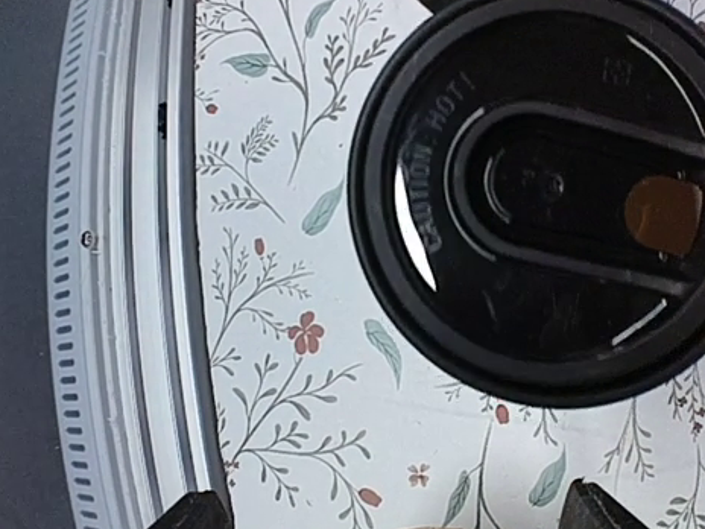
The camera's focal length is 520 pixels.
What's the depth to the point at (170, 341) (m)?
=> About 0.267 m
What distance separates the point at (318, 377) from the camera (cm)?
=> About 23.1 cm
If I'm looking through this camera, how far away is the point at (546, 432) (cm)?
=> About 19.1 cm
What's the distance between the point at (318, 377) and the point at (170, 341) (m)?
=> About 0.091 m
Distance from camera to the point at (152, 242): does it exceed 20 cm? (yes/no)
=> Yes
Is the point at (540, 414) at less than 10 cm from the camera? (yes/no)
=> No
